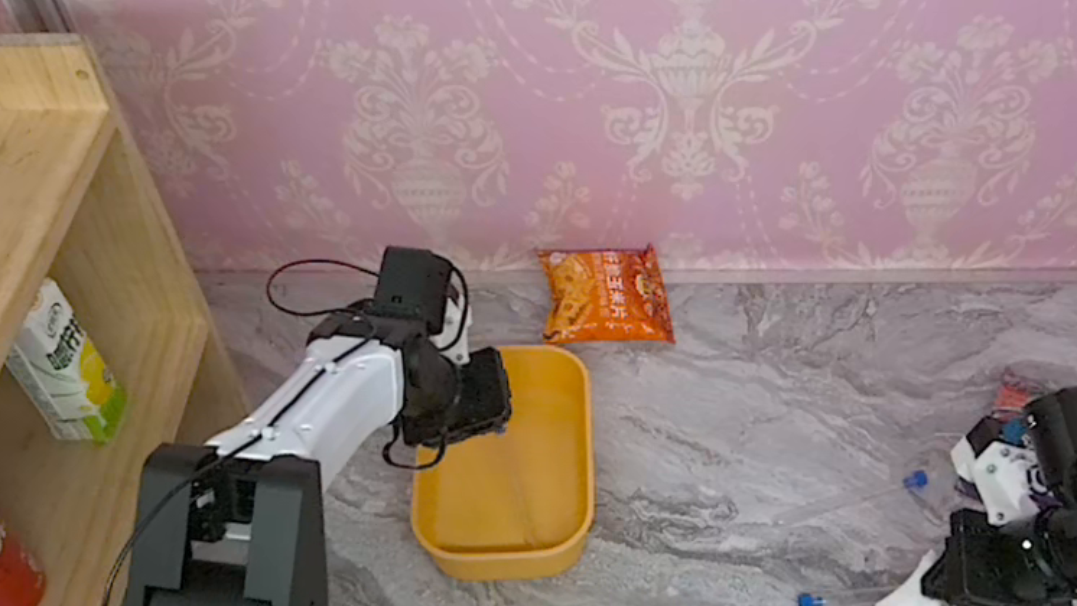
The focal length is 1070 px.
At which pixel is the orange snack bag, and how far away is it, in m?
(592, 293), 1.162 m
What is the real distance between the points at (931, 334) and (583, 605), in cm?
50.2
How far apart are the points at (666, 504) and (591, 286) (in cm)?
26.7
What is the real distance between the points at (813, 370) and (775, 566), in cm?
24.5
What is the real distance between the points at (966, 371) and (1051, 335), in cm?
11.7
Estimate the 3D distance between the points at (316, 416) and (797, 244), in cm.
72.2
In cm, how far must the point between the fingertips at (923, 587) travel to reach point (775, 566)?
17.2
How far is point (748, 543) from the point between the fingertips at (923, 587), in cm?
19.8
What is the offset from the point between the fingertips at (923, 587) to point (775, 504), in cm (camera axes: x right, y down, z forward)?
-9.3, -4.6, 18.4
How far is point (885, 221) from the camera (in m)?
1.202
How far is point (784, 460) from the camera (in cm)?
107.5
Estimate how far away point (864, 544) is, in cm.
101.5
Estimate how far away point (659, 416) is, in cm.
111.3
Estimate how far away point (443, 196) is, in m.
1.179
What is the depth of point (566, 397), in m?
1.071
